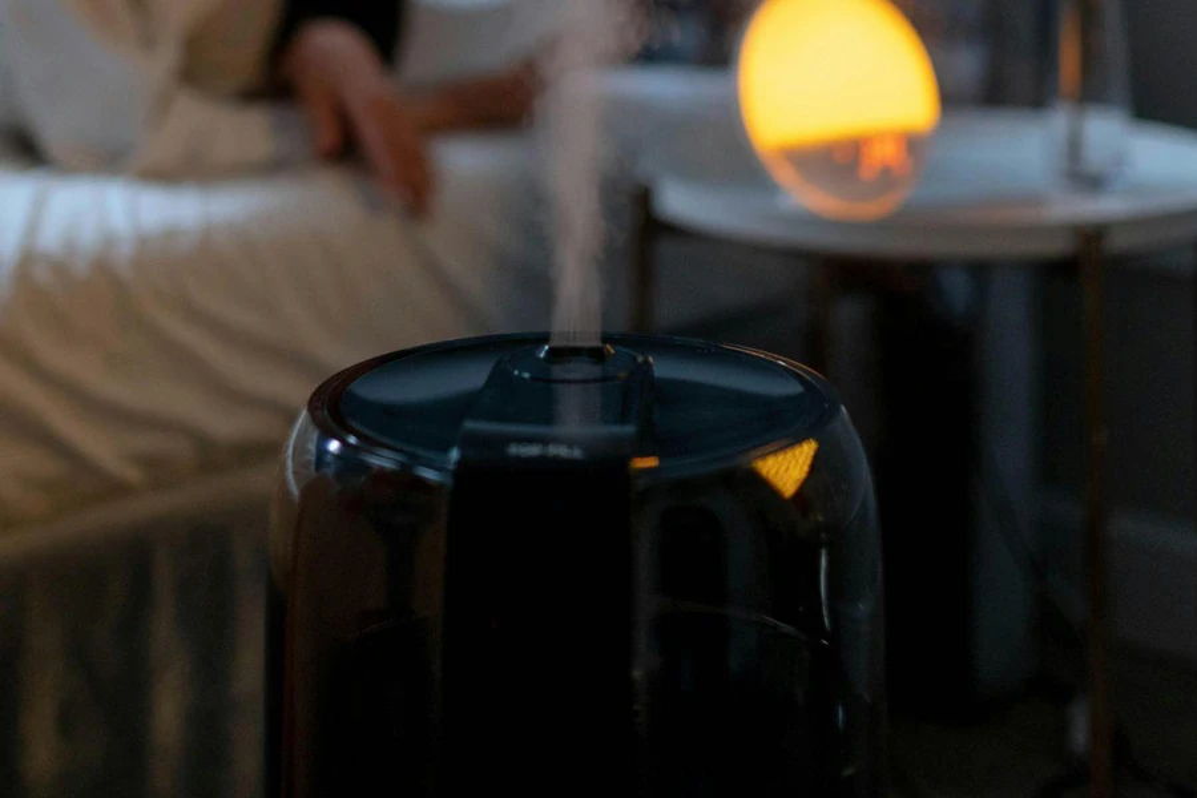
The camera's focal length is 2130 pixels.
<question>Estimate depth: the spot at column 188, row 533. Reply in plain English.</question>
<answer>Roughly 120.8cm.</answer>
<question>What's the distance from my viewpoint to the humidifier lid at column 545, row 407? Reply in plain English.</question>
<answer>The humidifier lid at column 545, row 407 sits about 81.0cm away.</answer>
<question>Identify the one closer to the camera: the spot at column 600, row 435 or the spot at column 57, row 526. Reply in plain English.</question>
<answer>Looks like the spot at column 600, row 435.</answer>
<question>Quick sanity check: the spot at column 665, row 551 more than 200cm out from the camera?</question>
<answer>no</answer>
